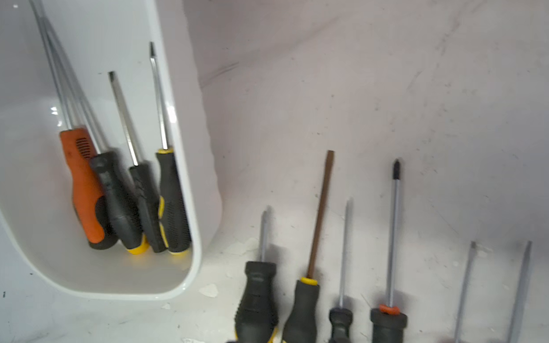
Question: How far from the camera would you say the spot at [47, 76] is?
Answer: 9.9 inches

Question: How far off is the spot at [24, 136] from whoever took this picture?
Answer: 9.6 inches

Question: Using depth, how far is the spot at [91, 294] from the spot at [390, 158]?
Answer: 10.1 inches

